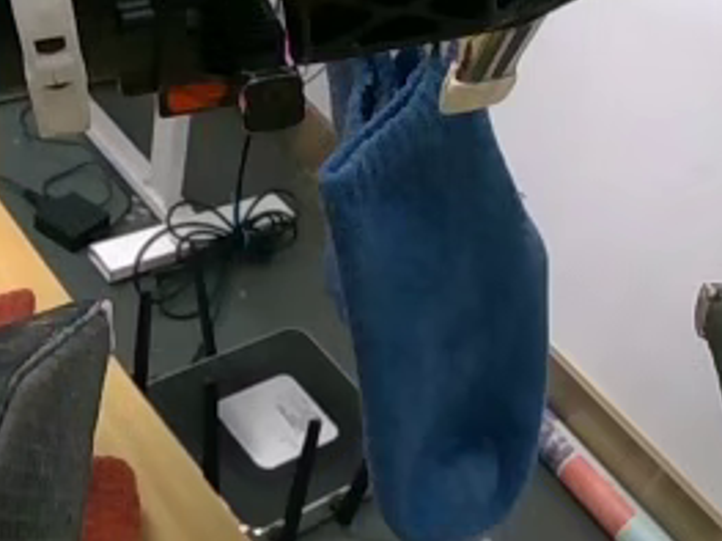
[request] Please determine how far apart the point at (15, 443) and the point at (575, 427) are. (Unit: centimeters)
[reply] 127.1 centimeters
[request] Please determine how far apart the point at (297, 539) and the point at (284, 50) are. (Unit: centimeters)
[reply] 99.5 centimeters
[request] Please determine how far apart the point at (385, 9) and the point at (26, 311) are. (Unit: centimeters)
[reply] 27.1 centimeters
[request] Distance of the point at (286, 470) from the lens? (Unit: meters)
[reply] 1.171 meters
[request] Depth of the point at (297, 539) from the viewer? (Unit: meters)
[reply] 1.150 meters
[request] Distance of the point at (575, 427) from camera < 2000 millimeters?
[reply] yes
